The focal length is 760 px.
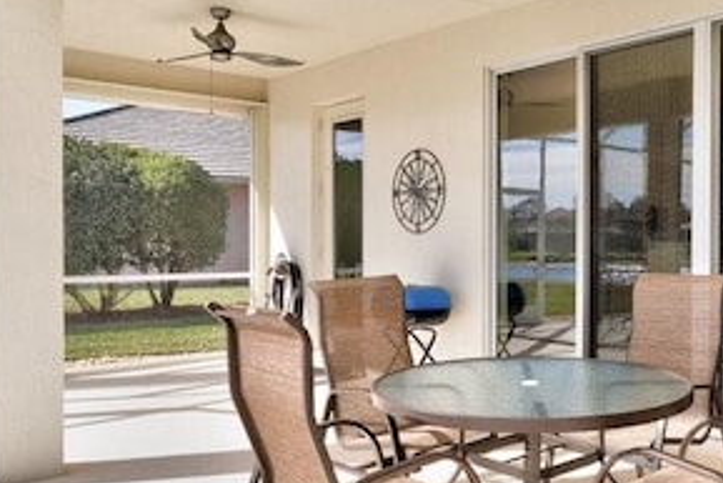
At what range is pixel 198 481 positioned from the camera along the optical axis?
399cm

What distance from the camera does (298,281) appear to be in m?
7.76

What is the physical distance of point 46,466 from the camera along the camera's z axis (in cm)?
421

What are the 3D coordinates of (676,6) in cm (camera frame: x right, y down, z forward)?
(184, -137, 422)

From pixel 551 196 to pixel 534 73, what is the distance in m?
0.90

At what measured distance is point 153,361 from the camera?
826cm

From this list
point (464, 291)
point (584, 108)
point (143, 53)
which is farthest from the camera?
point (143, 53)

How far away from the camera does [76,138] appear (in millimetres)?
9202

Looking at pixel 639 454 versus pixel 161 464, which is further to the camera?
pixel 161 464

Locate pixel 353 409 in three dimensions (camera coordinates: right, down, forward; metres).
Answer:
(-0.02, 0.78, 3.56)

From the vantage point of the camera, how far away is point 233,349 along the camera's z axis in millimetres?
2150

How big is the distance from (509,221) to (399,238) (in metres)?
1.22

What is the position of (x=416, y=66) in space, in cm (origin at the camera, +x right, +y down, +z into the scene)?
(49, -143, 629)

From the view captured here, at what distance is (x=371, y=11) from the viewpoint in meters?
5.70

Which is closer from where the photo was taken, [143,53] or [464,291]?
[464,291]

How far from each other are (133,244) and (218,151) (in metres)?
1.43

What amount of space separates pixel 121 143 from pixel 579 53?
6180mm

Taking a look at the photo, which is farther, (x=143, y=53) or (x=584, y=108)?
(x=143, y=53)

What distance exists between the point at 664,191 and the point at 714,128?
0.49 meters

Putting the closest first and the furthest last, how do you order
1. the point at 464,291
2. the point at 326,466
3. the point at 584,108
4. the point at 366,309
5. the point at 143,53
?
the point at 326,466 < the point at 366,309 < the point at 584,108 < the point at 464,291 < the point at 143,53

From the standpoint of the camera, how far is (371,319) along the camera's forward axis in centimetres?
395

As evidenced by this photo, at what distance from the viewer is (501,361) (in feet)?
10.6

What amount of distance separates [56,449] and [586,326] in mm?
3187
